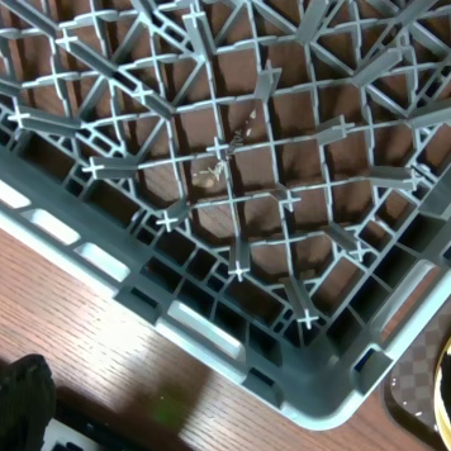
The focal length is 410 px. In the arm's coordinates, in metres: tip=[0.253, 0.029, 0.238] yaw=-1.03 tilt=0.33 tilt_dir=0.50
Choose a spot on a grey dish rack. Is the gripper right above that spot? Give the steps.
Grey dish rack: pixel (307, 354)
Spot straight below the gripper: (235, 233)
Offset right in the picture ≈ 0.059 m
Offset up in the picture ≈ -0.095 m
Picture right, in the arm's axes = (cos(yaw), sin(yaw)) = (cos(-1.03), sin(-1.03)) = (0.515, -0.857)
Picture up, in the arm's axes = (-sin(yaw), cos(yaw)) = (0.857, 0.515)
Move = offset right × picture right + offset up × picture up = 0.059 × (0.515, -0.857) + (-0.095) × (0.857, 0.515) = (-0.051, -0.099) m
New position = tip + move = (0.253, 0.029) + (-0.051, -0.099) = (0.202, -0.070) m
Distance to move = √((-0.051)² + (-0.099)²) = 0.111 m
Lined up (within 0.02 m)? 0.111 ≥ 0.02, so no
